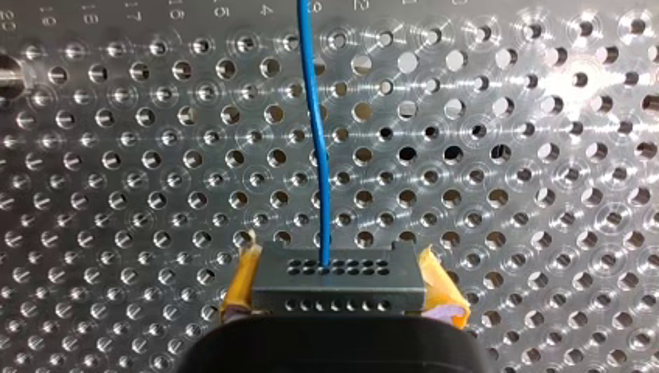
[INFO] closer: the spot at (139,50) or the spot at (34,314): spot at (139,50)
[INFO] point-to-point distance the spot at (288,154)–the spot at (111,299) (mm): 123
[INFO] dist the spot at (334,55) to the spot at (34,314) (mm): 209
[INFO] direct distance the spot at (139,50)–the spot at (409,34) (mm): 120
[INFO] the spot at (111,299) depth value (mm): 245
[INFO] range to the spot at (409,34) (mm): 198
[INFO] nearer the camera, the spot at (76,358) or the spot at (288,154): spot at (288,154)
[INFO] the spot at (334,55) distance to camera (mm): 203
